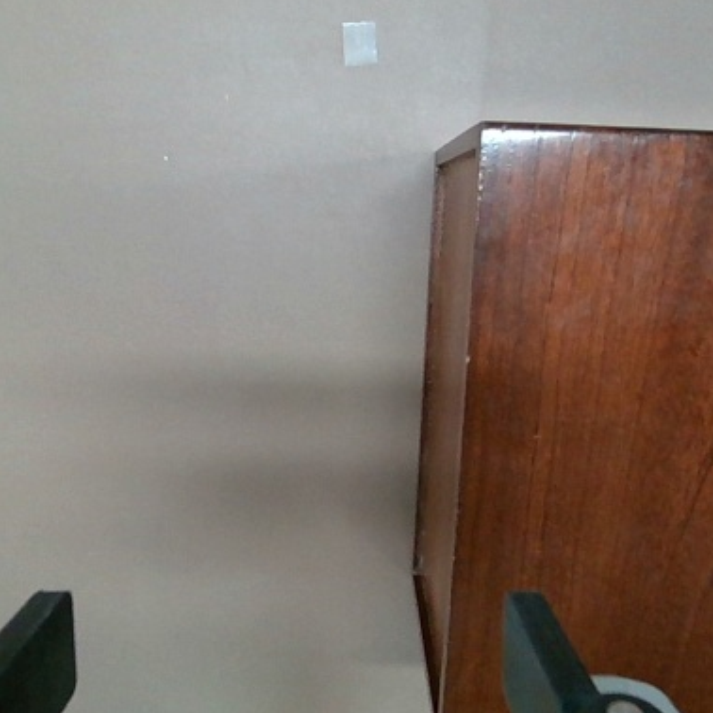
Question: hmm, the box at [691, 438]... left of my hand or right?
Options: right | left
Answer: right

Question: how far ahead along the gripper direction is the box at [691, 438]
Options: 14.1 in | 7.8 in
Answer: 7.8 in

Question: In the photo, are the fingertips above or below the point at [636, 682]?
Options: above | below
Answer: above

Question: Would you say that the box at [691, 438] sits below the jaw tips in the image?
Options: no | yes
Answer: no

